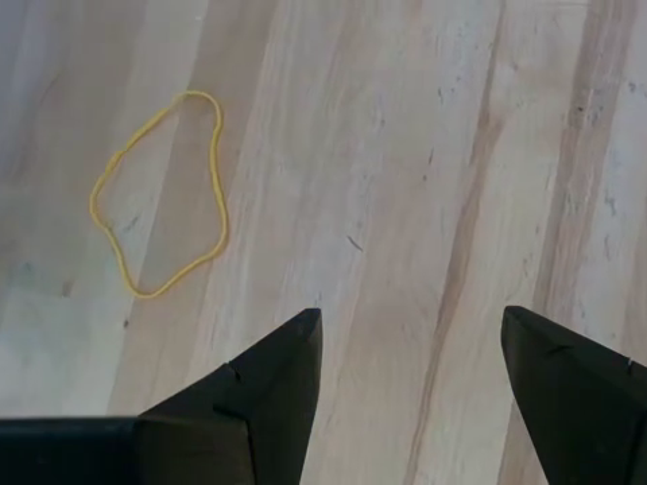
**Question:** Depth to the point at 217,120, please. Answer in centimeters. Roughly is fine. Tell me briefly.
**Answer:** The point at 217,120 is at a depth of 29 cm.

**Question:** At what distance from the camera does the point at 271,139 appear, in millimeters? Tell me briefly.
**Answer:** Along the camera's viewing axis, the point at 271,139 is 282 mm out.

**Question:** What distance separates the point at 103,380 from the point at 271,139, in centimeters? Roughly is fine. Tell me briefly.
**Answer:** Taking depth into account, the point at 103,380 and the point at 271,139 are 19 cm apart.

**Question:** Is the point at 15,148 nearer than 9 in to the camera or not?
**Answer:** Nope

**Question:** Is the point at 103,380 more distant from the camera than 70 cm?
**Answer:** Nope

